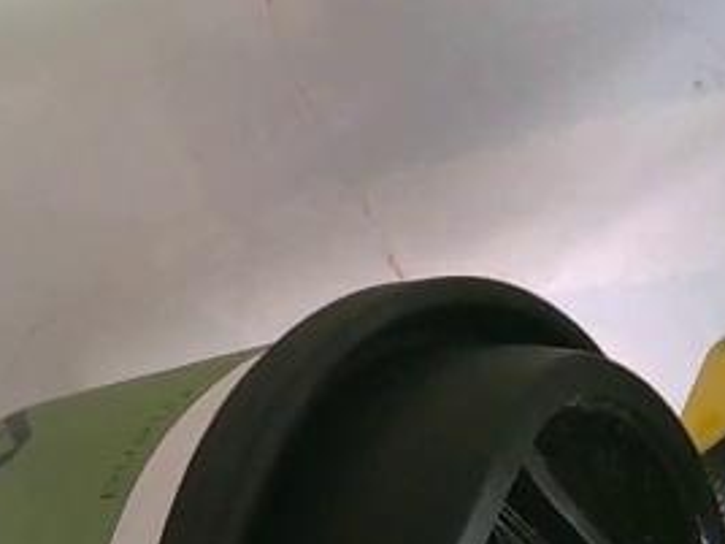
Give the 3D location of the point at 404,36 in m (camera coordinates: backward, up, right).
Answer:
(-0.292, 0.062, 0.010)

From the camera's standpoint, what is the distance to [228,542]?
0.324 ft

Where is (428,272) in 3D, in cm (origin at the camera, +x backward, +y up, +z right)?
(-28.9, 0.0, 1.7)

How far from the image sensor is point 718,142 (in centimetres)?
39.9

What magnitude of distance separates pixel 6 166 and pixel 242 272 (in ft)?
0.20

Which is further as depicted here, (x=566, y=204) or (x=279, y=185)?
(x=566, y=204)

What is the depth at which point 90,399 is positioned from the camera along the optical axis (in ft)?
0.54

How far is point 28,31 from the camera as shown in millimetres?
216

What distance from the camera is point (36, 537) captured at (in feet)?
0.44

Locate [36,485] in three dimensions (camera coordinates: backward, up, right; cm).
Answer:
(-14.5, -3.0, -4.6)

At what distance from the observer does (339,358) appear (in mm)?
112

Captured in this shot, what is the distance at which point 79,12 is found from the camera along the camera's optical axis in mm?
225

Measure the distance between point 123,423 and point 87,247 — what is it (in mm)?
91

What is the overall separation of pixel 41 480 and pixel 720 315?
301mm

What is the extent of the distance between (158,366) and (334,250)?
2.34 inches

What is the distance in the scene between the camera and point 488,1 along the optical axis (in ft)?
1.04

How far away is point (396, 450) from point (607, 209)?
257mm

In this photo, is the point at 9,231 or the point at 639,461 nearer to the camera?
the point at 639,461

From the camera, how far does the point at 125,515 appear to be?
0.379 feet

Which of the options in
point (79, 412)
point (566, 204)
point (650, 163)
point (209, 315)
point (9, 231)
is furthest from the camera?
point (650, 163)

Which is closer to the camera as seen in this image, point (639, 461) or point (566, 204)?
point (639, 461)

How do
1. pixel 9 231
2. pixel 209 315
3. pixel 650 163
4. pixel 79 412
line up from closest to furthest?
1. pixel 79 412
2. pixel 9 231
3. pixel 209 315
4. pixel 650 163

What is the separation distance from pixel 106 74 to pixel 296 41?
0.180 ft
